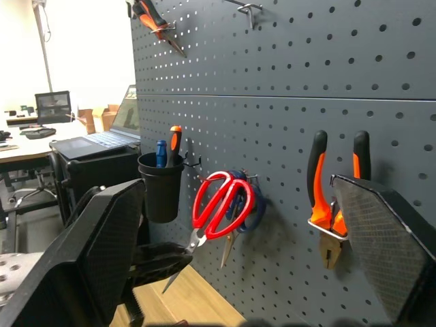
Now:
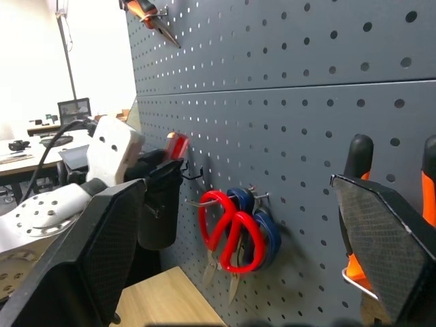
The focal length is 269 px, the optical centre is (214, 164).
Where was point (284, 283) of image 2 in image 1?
[266, 243]
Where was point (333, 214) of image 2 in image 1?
[303, 185]
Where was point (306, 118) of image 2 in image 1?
[287, 119]
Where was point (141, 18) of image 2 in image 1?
[152, 30]
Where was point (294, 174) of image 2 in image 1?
[277, 159]
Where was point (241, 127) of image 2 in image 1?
[237, 124]
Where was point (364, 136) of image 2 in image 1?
[322, 131]
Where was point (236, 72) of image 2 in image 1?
[235, 82]
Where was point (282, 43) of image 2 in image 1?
[271, 66]
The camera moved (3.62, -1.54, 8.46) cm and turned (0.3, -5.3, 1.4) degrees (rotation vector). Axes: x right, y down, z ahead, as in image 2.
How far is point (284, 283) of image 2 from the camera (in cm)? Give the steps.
In image 1: (266, 243)
Lens distortion: small
Without the rotation = (266, 243) rotated by (-0.3, 5.3, -1.4) degrees = (294, 245)
Parallax in y = 245 - 283 = -38 px
Pixels from centre = 245 - 164 = 81 px
Depth = (focal length * move down - pixels from centre * move ahead) / parallax = (269 * (-1.54) - 81 * 8.46) / (-38) = (-414.26 - 685.26) / (-38) = -1099.52 / (-38) = 28.9 cm
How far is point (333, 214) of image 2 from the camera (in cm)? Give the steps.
In image 1: (303, 185)
Lens distortion: small
Without the rotation = (303, 185) rotated by (-0.3, 5.3, -1.4) degrees = (332, 185)
Parallax in y = 185 - 214 = -29 px
Pixels from centre = 185 - 164 = 21 px
Depth = (focal length * move down - pixels from centre * move ahead) / parallax = (269 * (-1.54) - 21 * 8.46) / (-29) = (-414.26 - 177.66) / (-29) = -591.92 / (-29) = 20.4 cm
